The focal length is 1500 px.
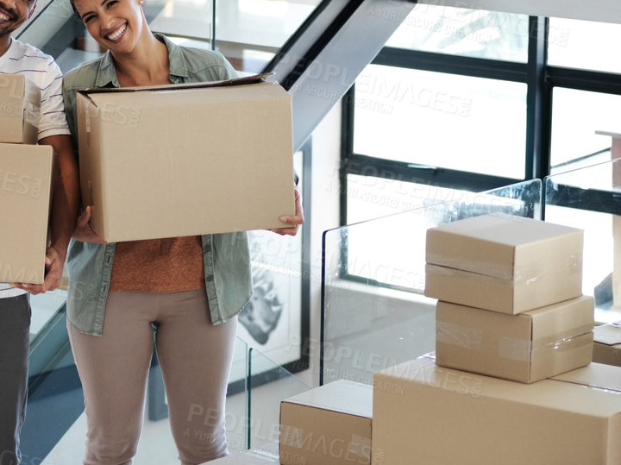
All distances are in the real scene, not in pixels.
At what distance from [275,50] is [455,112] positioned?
6.89 ft

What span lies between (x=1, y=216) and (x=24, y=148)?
0.44 feet

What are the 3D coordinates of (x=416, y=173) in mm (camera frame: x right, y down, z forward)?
(500, -277, 7135)

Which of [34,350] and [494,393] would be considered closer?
[494,393]

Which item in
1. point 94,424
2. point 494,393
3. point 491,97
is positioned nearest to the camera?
point 494,393

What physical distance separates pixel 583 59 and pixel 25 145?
389cm

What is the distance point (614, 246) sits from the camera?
4.62 m

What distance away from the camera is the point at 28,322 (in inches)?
118

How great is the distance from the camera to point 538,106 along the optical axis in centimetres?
645

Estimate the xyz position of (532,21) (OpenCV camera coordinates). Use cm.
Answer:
(93, -88, 636)

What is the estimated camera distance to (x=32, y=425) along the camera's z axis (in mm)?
3985

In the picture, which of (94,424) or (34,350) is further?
(34,350)

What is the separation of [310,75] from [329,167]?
2372mm

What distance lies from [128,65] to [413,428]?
3.11ft

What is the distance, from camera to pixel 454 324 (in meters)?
2.68

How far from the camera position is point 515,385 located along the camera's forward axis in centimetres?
261

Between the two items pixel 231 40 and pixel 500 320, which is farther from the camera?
pixel 231 40

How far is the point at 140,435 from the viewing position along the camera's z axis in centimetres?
330

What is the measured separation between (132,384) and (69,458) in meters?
1.08

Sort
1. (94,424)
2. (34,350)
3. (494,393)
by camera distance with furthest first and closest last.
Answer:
1. (34,350)
2. (94,424)
3. (494,393)

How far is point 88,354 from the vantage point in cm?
300

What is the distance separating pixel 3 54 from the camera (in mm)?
2969

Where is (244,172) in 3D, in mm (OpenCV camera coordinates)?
(-127, -114, 2896)
